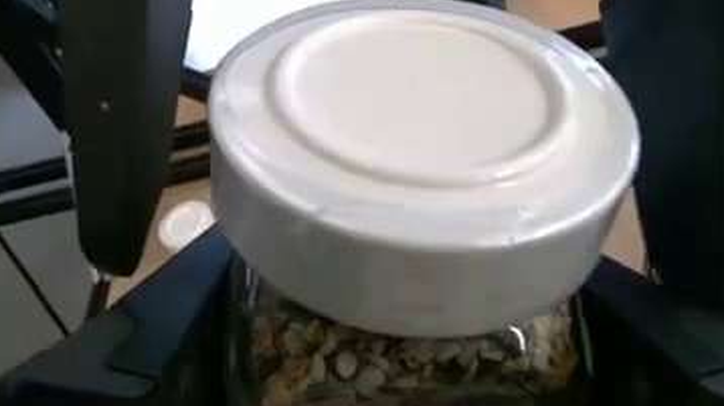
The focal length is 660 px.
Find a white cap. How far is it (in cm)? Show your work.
Location: (425, 140)
Edge pixels: (215, 166), (634, 166)
Apparent size = 634 - 215 = 419 px
Real size: about 4.1 cm
Depth = focal length * real size / apparent size = 660 * 4.1 / 419 = 6.5 cm
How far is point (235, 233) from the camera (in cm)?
6.7
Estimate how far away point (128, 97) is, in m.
0.074
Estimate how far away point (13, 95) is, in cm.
262.4
